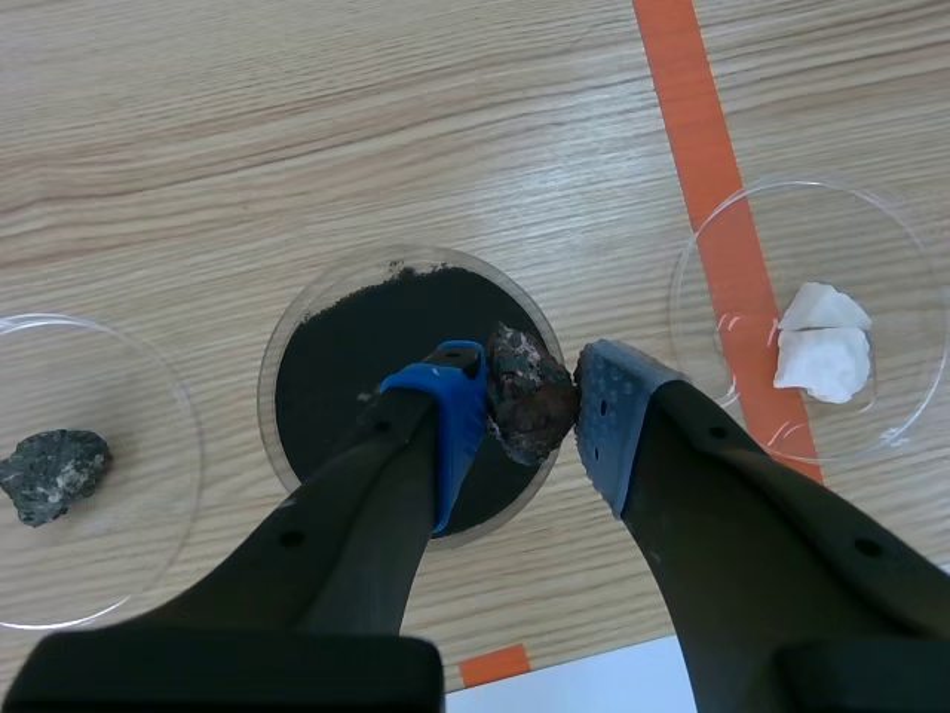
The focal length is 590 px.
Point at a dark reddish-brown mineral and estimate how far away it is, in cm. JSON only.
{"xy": [530, 394], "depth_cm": 13.9}
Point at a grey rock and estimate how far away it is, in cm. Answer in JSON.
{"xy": [54, 473], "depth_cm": 16.2}
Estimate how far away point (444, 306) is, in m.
0.187
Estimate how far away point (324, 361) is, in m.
0.184
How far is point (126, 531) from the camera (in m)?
0.177
